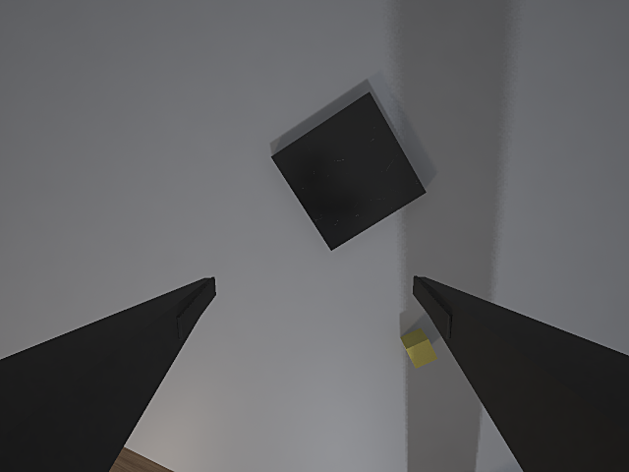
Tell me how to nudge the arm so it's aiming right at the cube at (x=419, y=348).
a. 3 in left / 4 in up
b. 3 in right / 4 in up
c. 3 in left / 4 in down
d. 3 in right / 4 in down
d.
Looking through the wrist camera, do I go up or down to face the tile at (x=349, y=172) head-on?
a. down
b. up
b.
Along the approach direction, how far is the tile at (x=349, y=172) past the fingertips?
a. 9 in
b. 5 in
b.
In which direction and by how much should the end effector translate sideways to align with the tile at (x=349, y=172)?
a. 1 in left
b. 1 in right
b.
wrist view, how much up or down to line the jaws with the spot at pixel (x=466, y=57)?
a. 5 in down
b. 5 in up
b.
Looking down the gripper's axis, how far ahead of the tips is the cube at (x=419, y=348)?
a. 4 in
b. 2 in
a.
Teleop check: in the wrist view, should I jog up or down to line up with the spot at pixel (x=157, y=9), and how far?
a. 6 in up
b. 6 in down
a.
